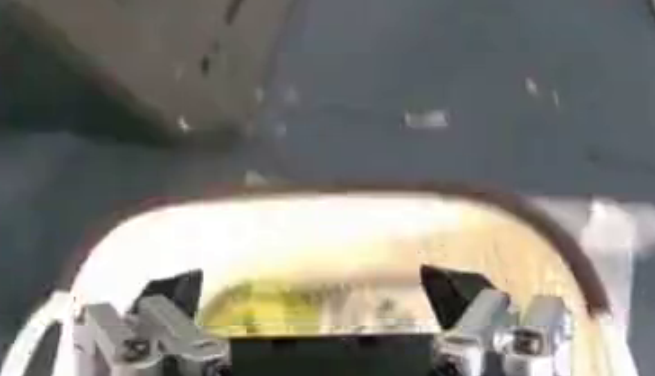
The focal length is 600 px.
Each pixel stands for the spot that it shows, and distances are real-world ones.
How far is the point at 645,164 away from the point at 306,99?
12.95 inches

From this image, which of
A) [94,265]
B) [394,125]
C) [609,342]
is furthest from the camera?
[394,125]

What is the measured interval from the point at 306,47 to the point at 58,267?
0.386 metres

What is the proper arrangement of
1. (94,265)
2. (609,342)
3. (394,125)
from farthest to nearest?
(394,125)
(94,265)
(609,342)

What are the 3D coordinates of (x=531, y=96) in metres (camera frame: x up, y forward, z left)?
(0.086, 0.557, -0.188)

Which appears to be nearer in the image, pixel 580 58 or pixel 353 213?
pixel 353 213

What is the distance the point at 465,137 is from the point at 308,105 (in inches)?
6.88

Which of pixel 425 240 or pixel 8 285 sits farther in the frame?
pixel 8 285

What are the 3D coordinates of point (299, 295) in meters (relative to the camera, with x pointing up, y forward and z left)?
(-0.089, 0.503, 0.024)

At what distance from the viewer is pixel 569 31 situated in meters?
0.565

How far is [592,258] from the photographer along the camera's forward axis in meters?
0.488

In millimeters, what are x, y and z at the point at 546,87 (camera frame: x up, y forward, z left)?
(94, 554, -200)

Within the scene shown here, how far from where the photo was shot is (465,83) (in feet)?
1.926

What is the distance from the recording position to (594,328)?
29.6 cm

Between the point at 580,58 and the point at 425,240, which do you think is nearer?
the point at 425,240

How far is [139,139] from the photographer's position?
26.95 inches

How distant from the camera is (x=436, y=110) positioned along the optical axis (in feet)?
1.930

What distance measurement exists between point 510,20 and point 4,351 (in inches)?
25.73

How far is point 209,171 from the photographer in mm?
656

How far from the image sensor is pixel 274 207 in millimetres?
394

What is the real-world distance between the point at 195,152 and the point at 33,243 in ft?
0.776

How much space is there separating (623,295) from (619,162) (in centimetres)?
11.0

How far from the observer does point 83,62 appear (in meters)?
0.505
